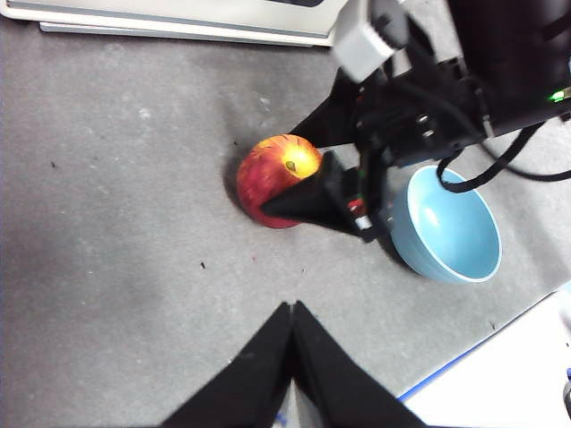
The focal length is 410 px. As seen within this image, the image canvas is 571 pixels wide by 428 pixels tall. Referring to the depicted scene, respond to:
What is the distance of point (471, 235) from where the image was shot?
434 mm

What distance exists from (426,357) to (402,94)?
0.839 ft

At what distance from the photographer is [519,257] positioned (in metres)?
0.53

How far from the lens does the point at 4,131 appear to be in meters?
0.29

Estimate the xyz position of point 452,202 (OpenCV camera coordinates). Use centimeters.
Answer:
(18.4, -1.2, 44.7)

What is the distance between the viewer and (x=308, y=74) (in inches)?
18.74

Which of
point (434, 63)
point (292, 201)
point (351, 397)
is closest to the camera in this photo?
point (351, 397)

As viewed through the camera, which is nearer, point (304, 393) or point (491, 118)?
point (304, 393)

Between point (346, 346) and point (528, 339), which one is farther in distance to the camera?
point (528, 339)

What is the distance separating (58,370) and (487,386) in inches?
14.91

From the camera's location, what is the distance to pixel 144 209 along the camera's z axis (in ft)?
1.02

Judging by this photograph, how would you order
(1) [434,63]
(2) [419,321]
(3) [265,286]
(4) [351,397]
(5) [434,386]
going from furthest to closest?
1. (2) [419,321]
2. (5) [434,386]
3. (3) [265,286]
4. (1) [434,63]
5. (4) [351,397]

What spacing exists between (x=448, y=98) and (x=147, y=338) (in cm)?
24.6

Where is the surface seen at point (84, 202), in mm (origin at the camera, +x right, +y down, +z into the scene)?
(-142, -8, 293)

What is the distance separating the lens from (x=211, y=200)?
0.34 meters

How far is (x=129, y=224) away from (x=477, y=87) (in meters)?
0.25

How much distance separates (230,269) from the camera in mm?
326

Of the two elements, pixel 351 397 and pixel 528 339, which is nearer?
pixel 351 397

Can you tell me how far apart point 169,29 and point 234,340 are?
0.27 m

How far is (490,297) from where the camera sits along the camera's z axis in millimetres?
467

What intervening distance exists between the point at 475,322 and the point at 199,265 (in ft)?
1.01

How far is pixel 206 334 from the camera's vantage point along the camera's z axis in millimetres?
295

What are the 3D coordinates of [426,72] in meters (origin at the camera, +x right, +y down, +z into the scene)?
(0.083, -0.084, 0.239)
